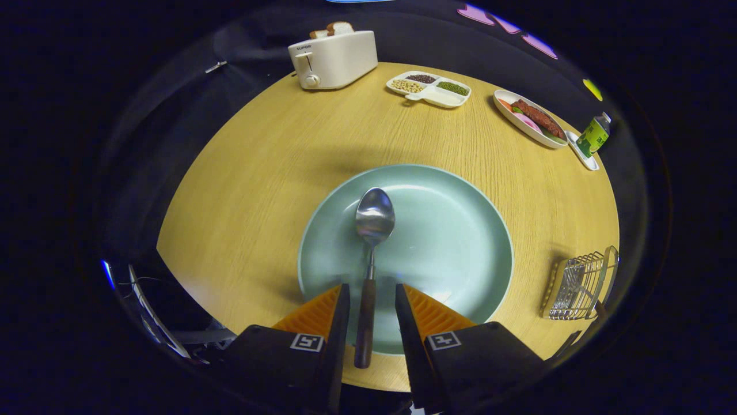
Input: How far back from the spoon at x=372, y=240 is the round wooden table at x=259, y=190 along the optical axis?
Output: 5.4 cm
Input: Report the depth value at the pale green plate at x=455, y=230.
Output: 17.6 cm
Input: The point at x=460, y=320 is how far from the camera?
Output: 8.3 cm
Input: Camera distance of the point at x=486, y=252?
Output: 16.0 cm
